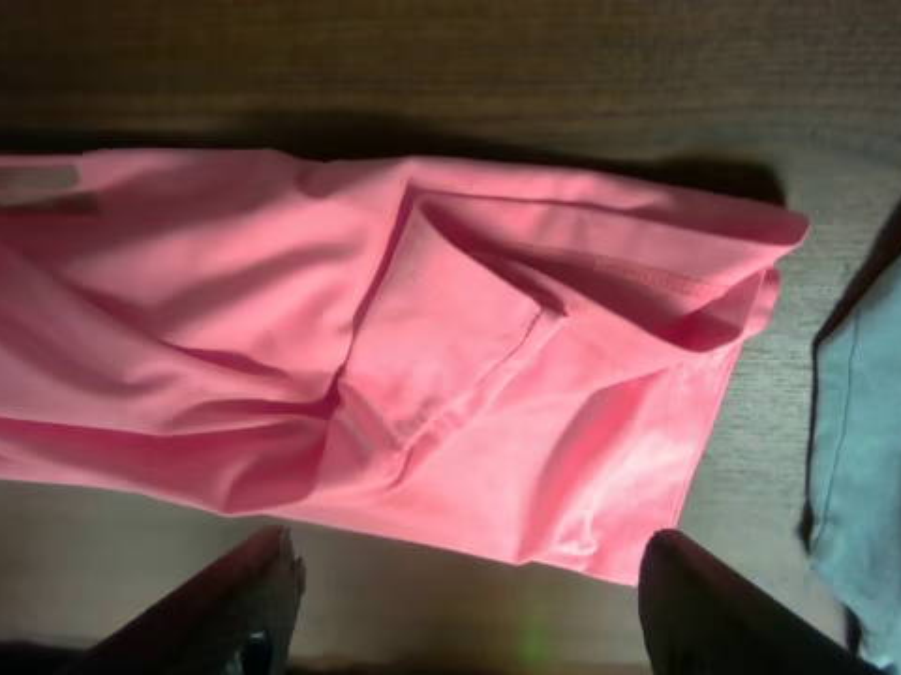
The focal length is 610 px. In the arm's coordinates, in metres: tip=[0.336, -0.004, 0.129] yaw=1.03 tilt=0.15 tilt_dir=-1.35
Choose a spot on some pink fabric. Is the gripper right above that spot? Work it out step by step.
Pink fabric: at (395, 347)
Where the gripper would land: (510, 261)
Offset right in the picture ≈ -0.037 m
Offset up in the picture ≈ -0.033 m
Picture right, in the arm's axes = (cos(yaw), sin(yaw)) = (cos(1.03), sin(1.03)) = (0.515, 0.857)
Picture up, in the arm's axes = (-sin(yaw), cos(yaw)) = (-0.857, 0.515)
Move = offset right × picture right + offset up × picture up = -0.037 × (0.515, 0.857) + (-0.033) × (-0.857, 0.515) = (0.009, -0.049) m
New position = tip + move = (0.336, -0.004) + (0.009, -0.049) = (0.345, -0.053) m
Length of the move = √(0.009² + (-0.049)²) = 0.050 m
Lined up (within 0.02 m)? 0.050 ≥ 0.02, so no
